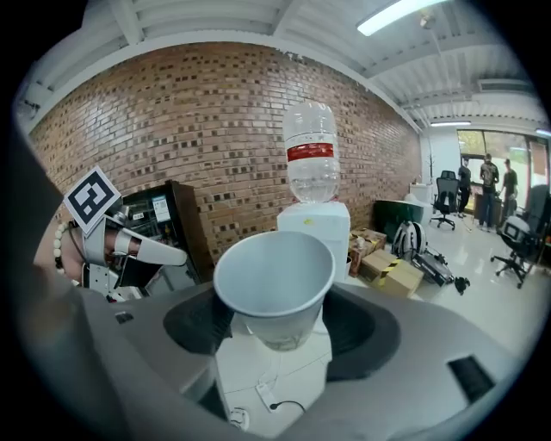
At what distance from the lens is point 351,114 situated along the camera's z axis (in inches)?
46.87

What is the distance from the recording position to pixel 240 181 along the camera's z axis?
0.929m

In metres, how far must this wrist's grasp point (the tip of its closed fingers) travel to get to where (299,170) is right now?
0.486

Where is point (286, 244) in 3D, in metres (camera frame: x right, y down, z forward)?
(0.008, 0.020, 0.102)

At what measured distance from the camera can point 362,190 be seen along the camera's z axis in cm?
149.6

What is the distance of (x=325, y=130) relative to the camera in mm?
431

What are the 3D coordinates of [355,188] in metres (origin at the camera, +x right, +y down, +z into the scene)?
(0.980, -0.375, 1.430)

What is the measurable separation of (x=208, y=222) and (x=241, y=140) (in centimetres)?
65.7

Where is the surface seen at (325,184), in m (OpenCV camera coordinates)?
(0.206, -0.141, 0.511)

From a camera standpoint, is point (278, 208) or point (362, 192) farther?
point (362, 192)

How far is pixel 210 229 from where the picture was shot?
916 mm

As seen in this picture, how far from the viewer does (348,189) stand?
138.0cm

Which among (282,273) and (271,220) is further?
(271,220)

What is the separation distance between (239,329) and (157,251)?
0.985 meters

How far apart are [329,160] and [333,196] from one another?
0.166 meters

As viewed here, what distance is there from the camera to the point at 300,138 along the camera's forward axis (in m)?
0.450

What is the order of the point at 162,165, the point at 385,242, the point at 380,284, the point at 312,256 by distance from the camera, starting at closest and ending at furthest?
the point at 312,256 < the point at 162,165 < the point at 380,284 < the point at 385,242

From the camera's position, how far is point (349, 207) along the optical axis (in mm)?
1449

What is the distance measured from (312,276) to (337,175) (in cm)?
52.2

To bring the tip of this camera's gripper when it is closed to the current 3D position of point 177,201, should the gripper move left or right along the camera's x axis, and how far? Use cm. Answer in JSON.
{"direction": "left", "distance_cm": 41.4}

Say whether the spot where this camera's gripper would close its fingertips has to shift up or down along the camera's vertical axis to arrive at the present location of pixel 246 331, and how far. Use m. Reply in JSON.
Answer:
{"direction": "down", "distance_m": 0.742}

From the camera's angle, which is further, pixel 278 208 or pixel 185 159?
pixel 278 208

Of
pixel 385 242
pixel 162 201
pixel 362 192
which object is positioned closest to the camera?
pixel 162 201

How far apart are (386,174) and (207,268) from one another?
2676 millimetres

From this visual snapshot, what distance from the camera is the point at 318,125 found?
42.6cm

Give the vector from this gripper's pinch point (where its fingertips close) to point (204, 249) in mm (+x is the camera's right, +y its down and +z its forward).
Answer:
(-477, 154, 688)

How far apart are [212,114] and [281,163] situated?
654 millimetres
